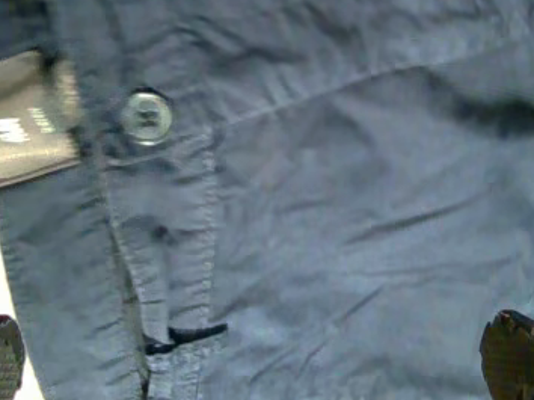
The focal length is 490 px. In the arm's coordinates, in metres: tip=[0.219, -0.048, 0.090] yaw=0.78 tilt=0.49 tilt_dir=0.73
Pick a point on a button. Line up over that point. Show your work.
Button: pixel (148, 116)
Going straight down, the gripper lands at: (116, 140)
Offset right in the picture ≈ 0.013 m
Offset up in the picture ≈ 0.007 m
Picture right, in the arm's axes = (cos(yaw), sin(yaw)) = (cos(0.78), sin(0.78)) = (0.711, 0.703)
Picture up, in the arm's axes = (-sin(yaw), cos(yaw)) = (-0.703, 0.711)
Move = offset right · picture right + offset up · picture up = 0.013 · (0.711, 0.703) + 0.007 · (-0.703, 0.711) = (0.004, 0.014) m
Goal = tip + move = (0.219, -0.048) + (0.004, 0.014) = (0.223, -0.034) m
Distance to move = √(0.004² + 0.014²) = 0.015 m
Already lined up (within 0.02 m)? 0.015 < 0.02, so yes
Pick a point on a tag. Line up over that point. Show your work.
Tag: pixel (11, 118)
Going straight down, the gripper lands at: (116, 140)
Offset right in the picture ≈ -0.033 m
Offset up in the picture ≈ 0.014 m
Picture right, in the arm's axes = (cos(yaw), sin(yaw)) = (cos(0.78), sin(0.78)) = (0.711, 0.703)
Picture up, in the arm's axes = (-sin(yaw), cos(yaw)) = (-0.703, 0.711)
Move = offset right · picture right + offset up · picture up = -0.033 · (0.711, 0.703) + 0.014 · (-0.703, 0.711) = (-0.033, -0.013) m
Goal = tip + move = (0.219, -0.048) + (-0.033, -0.013) = (0.186, -0.061) m
Distance to move = √((-0.033)² + (-0.013)²) = 0.035 m
Already lined up (within 0.02 m)? 0.035 ≥ 0.02, so no
